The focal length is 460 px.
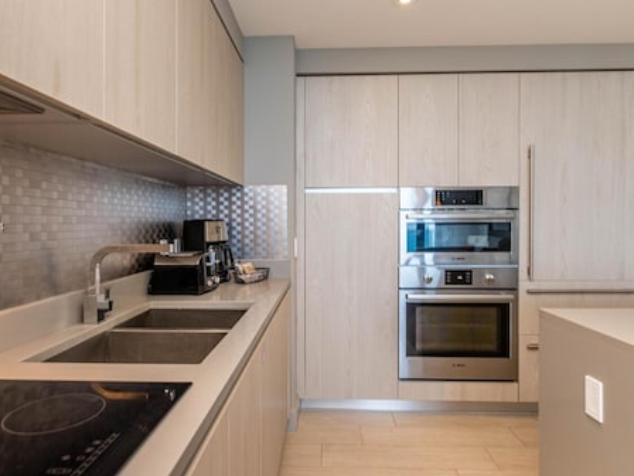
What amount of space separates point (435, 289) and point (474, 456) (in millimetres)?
1005

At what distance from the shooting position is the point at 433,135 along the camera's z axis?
10.3ft

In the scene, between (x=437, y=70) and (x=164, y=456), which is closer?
(x=164, y=456)

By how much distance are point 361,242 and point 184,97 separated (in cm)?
181

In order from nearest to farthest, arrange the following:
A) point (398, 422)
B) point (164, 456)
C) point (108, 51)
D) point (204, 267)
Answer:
1. point (164, 456)
2. point (108, 51)
3. point (204, 267)
4. point (398, 422)

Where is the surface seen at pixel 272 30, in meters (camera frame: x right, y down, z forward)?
(-0.28, -1.27, 2.77)

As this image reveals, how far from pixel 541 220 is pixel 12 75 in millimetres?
3179

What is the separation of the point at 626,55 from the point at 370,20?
5.81 feet

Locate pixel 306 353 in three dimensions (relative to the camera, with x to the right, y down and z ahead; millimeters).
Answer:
(-83, 786, 3169)

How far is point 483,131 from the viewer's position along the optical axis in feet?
10.4

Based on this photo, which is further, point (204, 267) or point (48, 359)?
point (204, 267)

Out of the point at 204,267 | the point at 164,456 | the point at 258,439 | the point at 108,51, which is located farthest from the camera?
the point at 204,267

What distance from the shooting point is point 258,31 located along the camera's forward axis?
278 cm

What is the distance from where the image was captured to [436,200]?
314 centimetres

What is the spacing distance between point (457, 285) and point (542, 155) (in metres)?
1.03

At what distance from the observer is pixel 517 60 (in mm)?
3143

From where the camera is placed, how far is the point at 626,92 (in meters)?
3.20

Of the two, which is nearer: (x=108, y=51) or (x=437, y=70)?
(x=108, y=51)

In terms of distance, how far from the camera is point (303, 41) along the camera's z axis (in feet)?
9.72

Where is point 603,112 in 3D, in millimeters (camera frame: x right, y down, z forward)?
(1874, -831, 3200)

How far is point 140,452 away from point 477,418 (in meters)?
2.97

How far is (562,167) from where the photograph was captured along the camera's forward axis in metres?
3.19

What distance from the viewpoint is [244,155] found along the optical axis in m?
2.85
